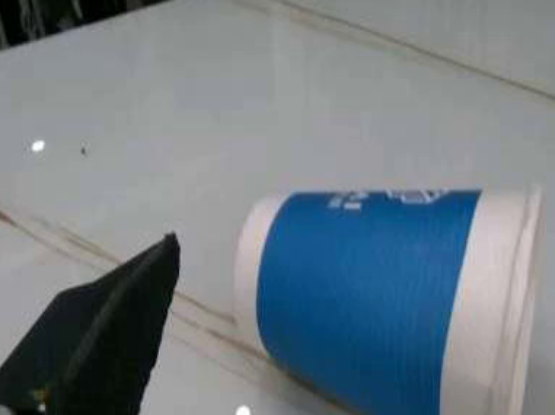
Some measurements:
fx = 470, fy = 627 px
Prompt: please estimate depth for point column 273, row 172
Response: Approx. 0.354 metres.

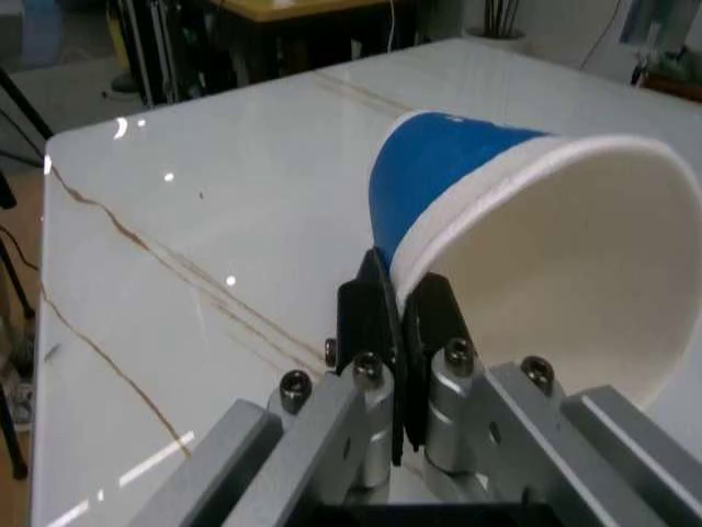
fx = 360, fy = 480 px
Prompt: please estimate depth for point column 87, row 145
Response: Approx. 0.471 metres.

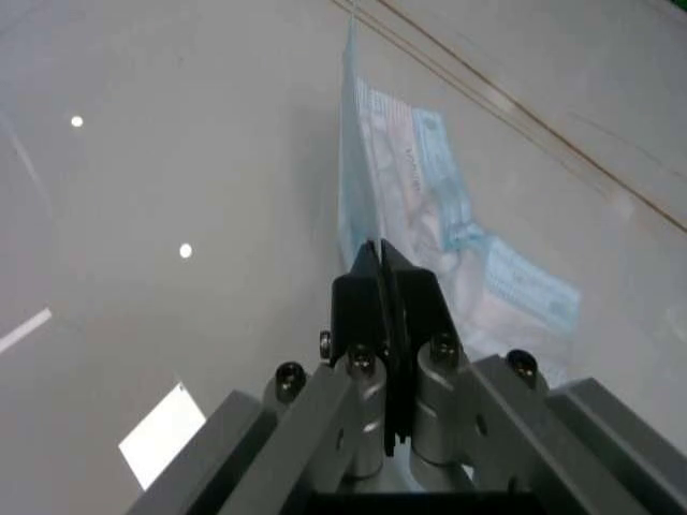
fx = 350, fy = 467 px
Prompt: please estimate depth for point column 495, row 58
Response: Approx. 0.256 metres.

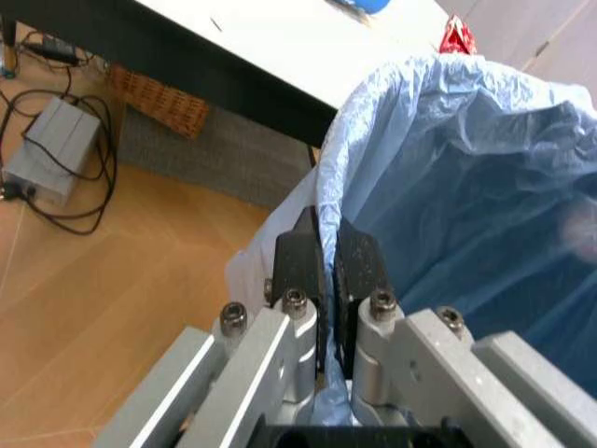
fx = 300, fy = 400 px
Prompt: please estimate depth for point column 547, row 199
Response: Approx. 0.188 metres.

